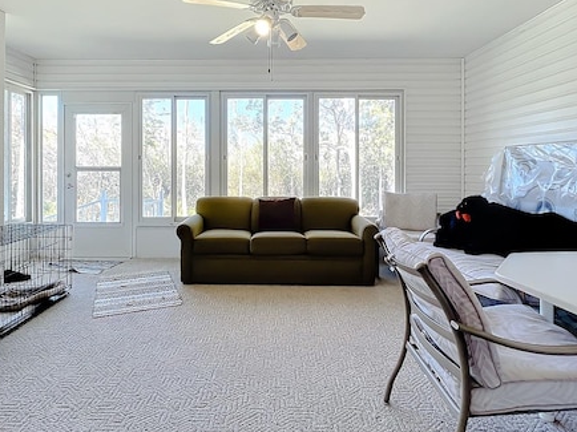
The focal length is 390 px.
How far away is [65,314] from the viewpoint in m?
3.21

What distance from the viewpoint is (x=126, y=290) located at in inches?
150

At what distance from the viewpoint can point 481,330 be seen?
1.34m

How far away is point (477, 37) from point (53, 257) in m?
5.79

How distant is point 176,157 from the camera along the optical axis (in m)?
5.15

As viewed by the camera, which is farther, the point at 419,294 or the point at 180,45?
the point at 180,45

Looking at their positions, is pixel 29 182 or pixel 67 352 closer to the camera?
pixel 67 352

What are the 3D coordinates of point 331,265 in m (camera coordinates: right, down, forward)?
(0.44, 0.48, 4.02)

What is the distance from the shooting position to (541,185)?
3.27 m

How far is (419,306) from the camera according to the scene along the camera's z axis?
67.8 inches

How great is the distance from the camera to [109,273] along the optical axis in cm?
446

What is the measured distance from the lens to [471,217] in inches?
129

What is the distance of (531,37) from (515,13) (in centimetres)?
35

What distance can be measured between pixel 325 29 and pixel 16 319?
12.4ft

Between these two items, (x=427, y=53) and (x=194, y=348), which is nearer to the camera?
(x=194, y=348)

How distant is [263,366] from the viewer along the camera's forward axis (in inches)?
95.6

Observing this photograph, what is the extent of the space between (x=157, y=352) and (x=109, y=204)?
3.24 metres

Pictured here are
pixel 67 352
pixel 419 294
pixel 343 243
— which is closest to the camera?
pixel 419 294

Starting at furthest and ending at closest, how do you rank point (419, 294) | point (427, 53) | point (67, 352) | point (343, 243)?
1. point (427, 53)
2. point (343, 243)
3. point (67, 352)
4. point (419, 294)

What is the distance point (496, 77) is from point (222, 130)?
3378 millimetres

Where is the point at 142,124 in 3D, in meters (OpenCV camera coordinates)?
(-1.97, -1.25, 5.08)

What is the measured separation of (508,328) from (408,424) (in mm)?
650

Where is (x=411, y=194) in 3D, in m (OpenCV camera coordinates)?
(1.47, -0.28, 4.67)
